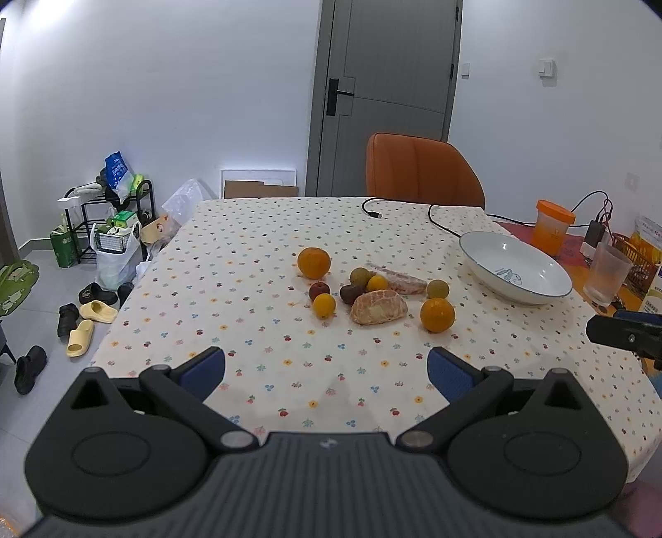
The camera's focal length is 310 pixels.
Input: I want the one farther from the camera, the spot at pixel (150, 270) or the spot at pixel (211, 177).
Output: Farther: the spot at pixel (211, 177)
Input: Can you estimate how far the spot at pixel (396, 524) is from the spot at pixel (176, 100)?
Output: About 199.8 centimeters apart.
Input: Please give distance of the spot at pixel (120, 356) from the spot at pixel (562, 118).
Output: approx 146.2 centimeters
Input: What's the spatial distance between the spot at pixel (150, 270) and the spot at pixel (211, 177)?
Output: Just about 156.9 centimeters.
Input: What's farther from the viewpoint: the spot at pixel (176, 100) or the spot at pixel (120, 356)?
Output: The spot at pixel (176, 100), it's more distant.
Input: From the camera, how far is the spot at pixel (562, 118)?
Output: The spot at pixel (562, 118) sits about 83.6 centimeters away.
